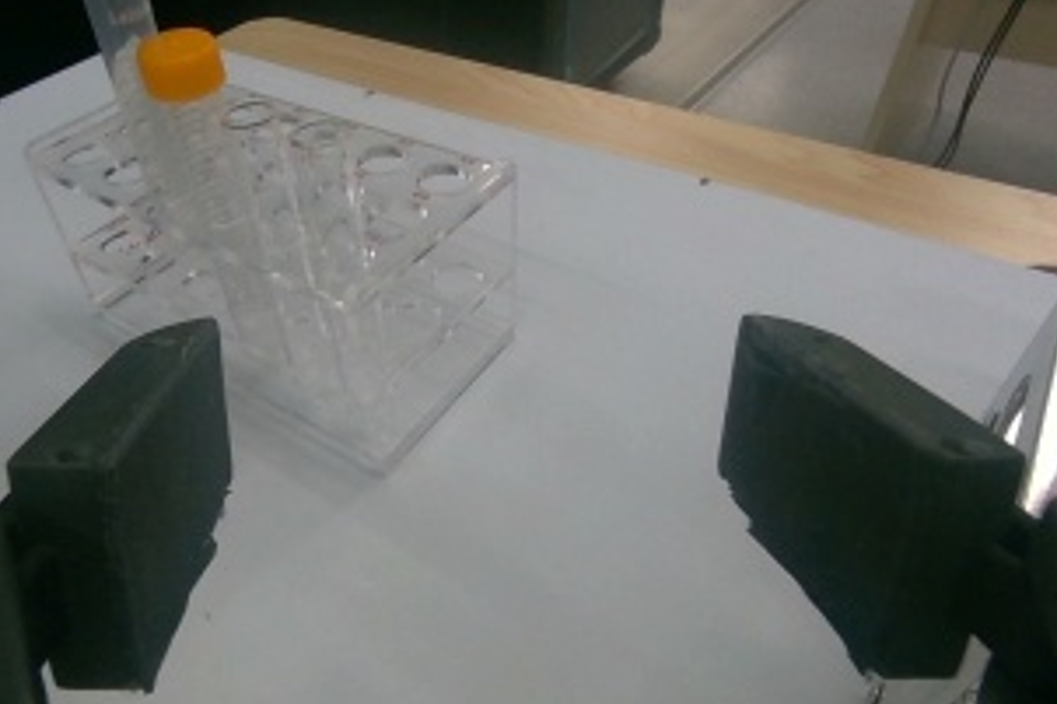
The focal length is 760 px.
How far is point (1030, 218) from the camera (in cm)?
35.1
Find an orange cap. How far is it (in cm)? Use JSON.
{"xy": [180, 54], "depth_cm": 19.2}
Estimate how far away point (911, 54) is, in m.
1.28
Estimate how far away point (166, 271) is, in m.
0.29
